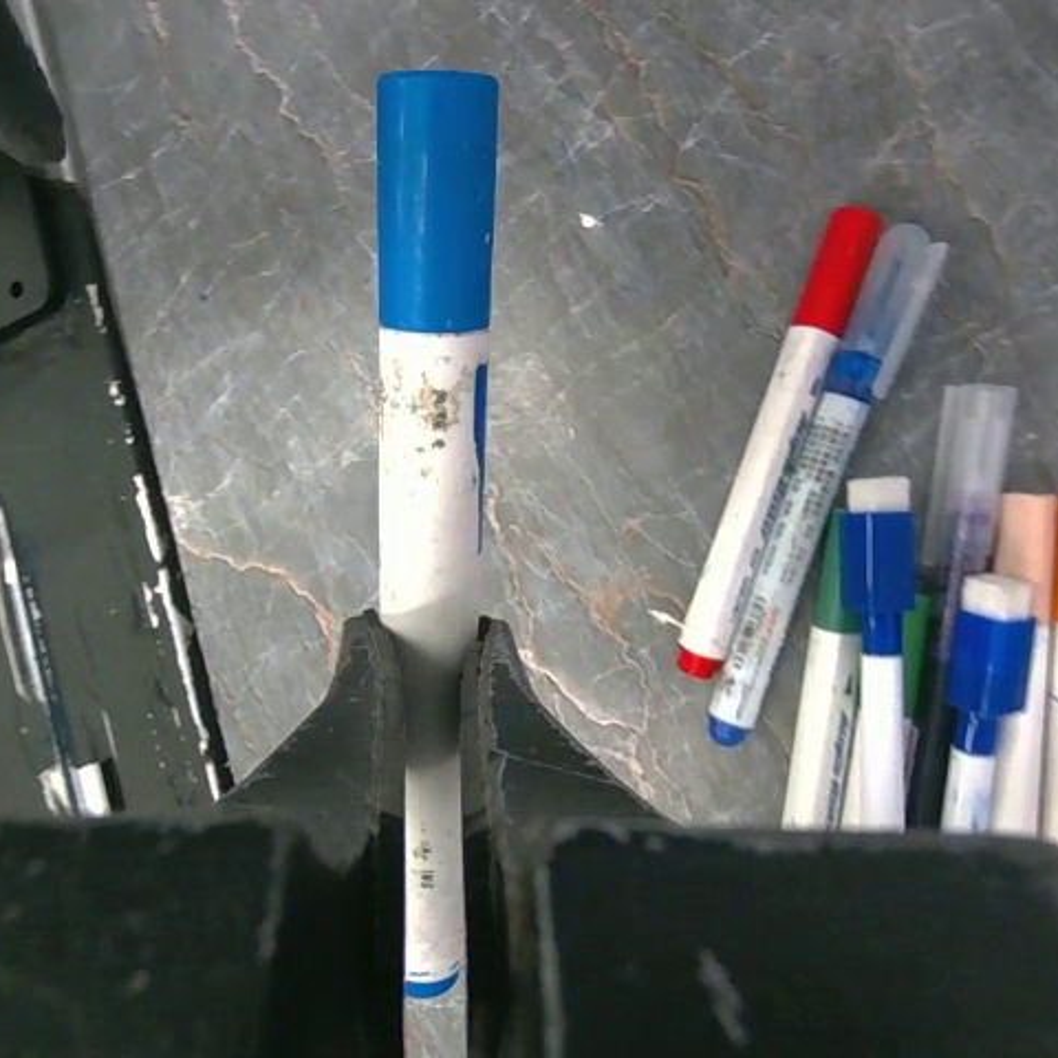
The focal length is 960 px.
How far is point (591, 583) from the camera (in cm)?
26.5
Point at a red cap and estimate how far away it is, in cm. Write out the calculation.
Position in the image: (856, 225)
Edge pixels: (817, 326), (861, 208)
Size in pixels = √((861 - 817)² + (326 - 208)²) = 126 px
Physical size ≈ 3.0 cm
Depth = focal length · physical size / size in pixels = 960 · 3.0 / 126 = 22.9 cm
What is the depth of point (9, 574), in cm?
34.1
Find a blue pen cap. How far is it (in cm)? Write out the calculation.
Position in the image: (439, 104)
Edge pixels: (437, 71), (437, 331)
Size in pixels = 331 - 71 = 260 px
Physical size ≈ 3.0 cm
Depth = focal length · physical size / size in pixels = 960 · 3.0 / 260 = 11.1 cm
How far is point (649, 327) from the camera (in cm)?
25.7
